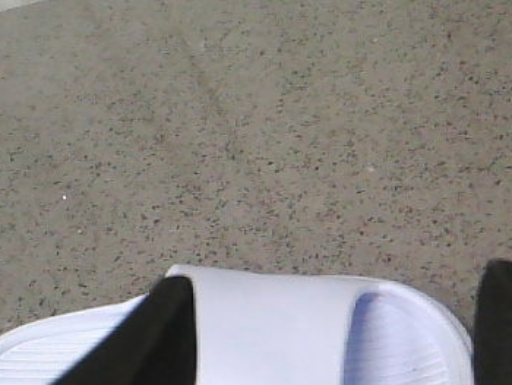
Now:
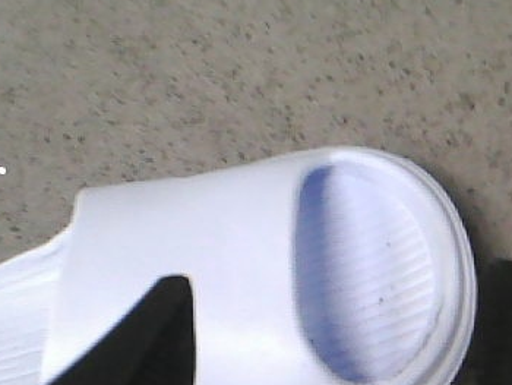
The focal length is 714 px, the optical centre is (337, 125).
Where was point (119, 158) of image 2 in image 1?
[187, 246]
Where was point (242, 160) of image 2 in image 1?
[296, 271]
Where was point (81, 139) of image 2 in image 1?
[156, 222]
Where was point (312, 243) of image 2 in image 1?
[353, 354]
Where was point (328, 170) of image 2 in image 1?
[374, 297]
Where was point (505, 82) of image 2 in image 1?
out of view
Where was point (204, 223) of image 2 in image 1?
[273, 317]
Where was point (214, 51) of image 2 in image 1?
[285, 174]
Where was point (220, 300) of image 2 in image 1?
[279, 382]
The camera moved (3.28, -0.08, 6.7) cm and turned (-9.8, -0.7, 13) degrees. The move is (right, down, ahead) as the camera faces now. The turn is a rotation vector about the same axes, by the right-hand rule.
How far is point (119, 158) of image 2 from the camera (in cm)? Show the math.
In image 1: (187, 246)
Lens distortion: small
With the camera's turn undone = (187, 246) rotated by (9.8, 0.7, -13) degrees = (215, 153)
Shift in x = 215 - 119 = 96 px
Pixels from centre = 215 - 337 = -122 px
Depth = (focal length * move right - pixels from centre * move ahead) / shift = (714 * 3.28 - (-122) * 6.7) / 96 = (2341.92 - (-817.4)) / 96 = 3159.32 / 96 = 32.9 cm
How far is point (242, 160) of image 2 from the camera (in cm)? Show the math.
In image 1: (296, 271)
Lens distortion: small
With the camera's turn undone = (296, 271) rotated by (9.8, 0.7, -13) degrees = (325, 152)
Shift in x = 325 - 242 = 83 px
Pixels from centre = 325 - 337 = -12 px
Depth = (focal length * move right - pixels from centre * move ahead) / shift = (714 * 3.28 - (-12) * 6.7) / 83 = (2341.92 - (-80.4)) / 83 = 2422.32 / 83 = 29.2 cm
